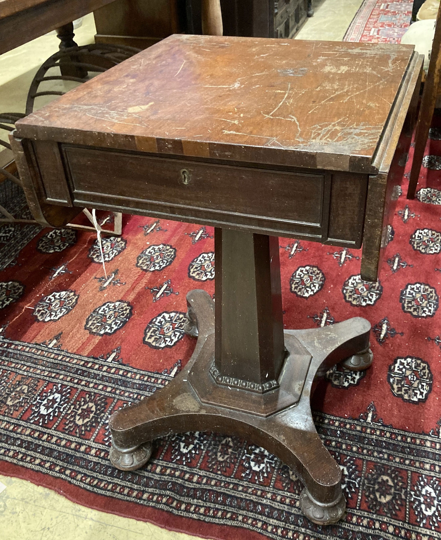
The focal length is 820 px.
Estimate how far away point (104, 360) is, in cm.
175.8
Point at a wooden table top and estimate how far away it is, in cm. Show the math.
Position in the image: (237, 102)
Edge pixels: (19, 121), (396, 94)
Apparent span = sqrt((396 - 19)**2 + (121 - 94)**2) = 378 px
Actual span ~ 57.1 cm
Depth = focal length * actual span / apparent span = 820 * 57.1 / 378 = 123.9 cm
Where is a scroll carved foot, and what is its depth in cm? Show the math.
Position in the image: (130, 456)
Edge pixels: (110, 460), (151, 452)
Apparent span = sqrt((151 - 110)**2 + (460 - 452)**2) = 42 px
Actual span ~ 7.7 cm
Depth = focal length * actual span / apparent span = 820 * 7.7 / 42 = 150.3 cm
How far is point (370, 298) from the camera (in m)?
1.90
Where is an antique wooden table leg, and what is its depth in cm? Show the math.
Position in the image: (250, 373)
Edge pixels: (243, 233), (312, 520)
Apparent span = sqrt((312 - 243)**2 + (520 - 233)**2) = 295 px
Actual span ~ 54.2 cm
Depth = focal length * actual span / apparent span = 820 * 54.2 / 295 = 150.7 cm
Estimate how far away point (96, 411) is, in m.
1.64
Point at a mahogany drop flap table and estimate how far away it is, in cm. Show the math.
Position in the image: (253, 194)
Edge pixels: (219, 39), (306, 515)
Apparent span = sqrt((306 - 219)**2 + (515 - 39)**2) = 484 px
Actual span ~ 74.8 cm
Depth = focal length * actual span / apparent span = 820 * 74.8 / 484 = 126.7 cm
